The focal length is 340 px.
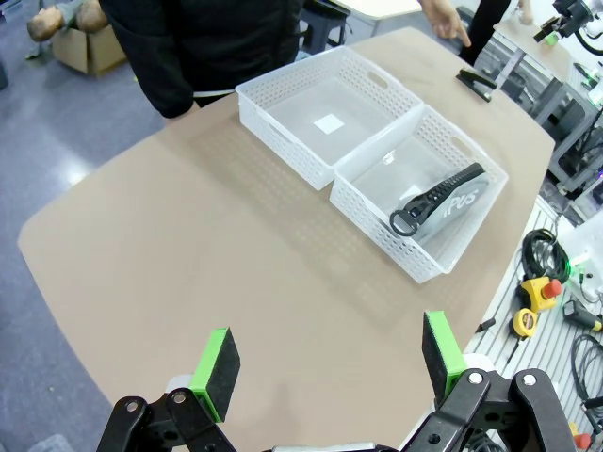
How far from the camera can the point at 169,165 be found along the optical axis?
506 mm

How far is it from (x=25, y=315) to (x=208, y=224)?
127.6 cm

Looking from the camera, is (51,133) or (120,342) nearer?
(120,342)

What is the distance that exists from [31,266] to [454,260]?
603mm

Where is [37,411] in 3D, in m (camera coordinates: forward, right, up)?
(0.919, -1.058, -0.715)

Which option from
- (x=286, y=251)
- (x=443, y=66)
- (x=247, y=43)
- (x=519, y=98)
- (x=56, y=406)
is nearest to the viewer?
(x=286, y=251)

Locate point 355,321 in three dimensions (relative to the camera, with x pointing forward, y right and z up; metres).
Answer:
(0.450, 0.072, -0.122)

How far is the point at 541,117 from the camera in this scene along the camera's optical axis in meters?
1.913

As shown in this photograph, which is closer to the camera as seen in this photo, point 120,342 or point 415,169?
point 120,342

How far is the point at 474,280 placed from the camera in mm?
523

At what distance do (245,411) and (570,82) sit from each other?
2.150 m

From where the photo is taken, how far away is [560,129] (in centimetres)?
216.5

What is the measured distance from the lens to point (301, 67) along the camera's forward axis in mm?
591

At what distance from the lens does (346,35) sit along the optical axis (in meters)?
2.356

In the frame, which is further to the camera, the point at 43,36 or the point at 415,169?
the point at 43,36

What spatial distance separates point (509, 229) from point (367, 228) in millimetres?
330

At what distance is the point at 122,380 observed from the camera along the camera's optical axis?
34.8 centimetres

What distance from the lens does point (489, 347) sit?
61.4 centimetres

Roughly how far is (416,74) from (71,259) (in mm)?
857

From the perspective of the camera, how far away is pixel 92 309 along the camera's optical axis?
379mm

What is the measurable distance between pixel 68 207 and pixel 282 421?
0.430m

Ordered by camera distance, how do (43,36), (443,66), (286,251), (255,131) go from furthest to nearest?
(43,36) > (443,66) > (255,131) > (286,251)

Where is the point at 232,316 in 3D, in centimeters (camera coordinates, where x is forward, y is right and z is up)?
(41.9, -9.0, -10.8)
